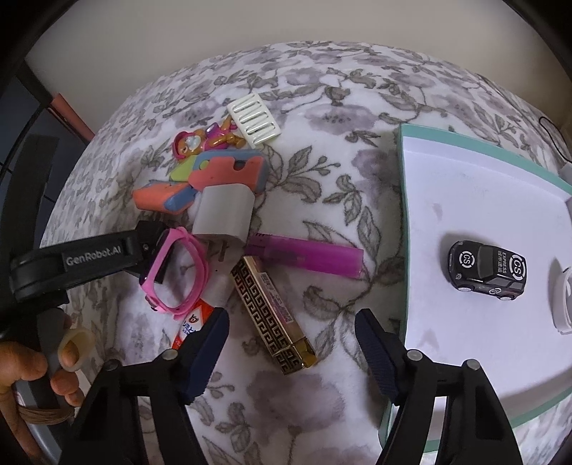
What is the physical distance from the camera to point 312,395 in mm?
123

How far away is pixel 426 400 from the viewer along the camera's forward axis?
4.6 centimetres

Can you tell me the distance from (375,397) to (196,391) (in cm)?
11.2

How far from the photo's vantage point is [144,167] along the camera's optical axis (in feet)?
0.805

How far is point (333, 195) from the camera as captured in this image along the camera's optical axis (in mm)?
167

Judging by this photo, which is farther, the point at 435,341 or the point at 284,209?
the point at 284,209

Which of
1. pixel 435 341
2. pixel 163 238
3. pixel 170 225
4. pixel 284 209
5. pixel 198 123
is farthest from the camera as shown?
pixel 198 123

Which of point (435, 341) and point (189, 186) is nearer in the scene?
point (435, 341)

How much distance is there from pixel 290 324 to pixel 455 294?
0.383ft

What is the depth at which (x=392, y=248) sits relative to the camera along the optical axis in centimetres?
14.4

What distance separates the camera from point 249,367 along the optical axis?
0.137 metres

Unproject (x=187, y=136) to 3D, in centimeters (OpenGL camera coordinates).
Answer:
(-10.9, 12.3, -19.2)

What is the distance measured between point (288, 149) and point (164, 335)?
7.97 inches

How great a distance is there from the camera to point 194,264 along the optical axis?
0.173 m

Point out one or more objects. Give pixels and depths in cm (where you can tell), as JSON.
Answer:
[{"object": "small black toy car", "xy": [488, 269]}, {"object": "orange-and-white packet", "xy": [190, 327]}, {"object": "gold-patterned rectangular box", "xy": [274, 315], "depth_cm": 12.6}, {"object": "tray", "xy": [465, 172], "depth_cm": 14.4}]

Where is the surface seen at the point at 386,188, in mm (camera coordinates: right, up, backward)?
(77, 51, -159)

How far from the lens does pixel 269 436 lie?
0.378 feet

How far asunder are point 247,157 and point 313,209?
0.231ft
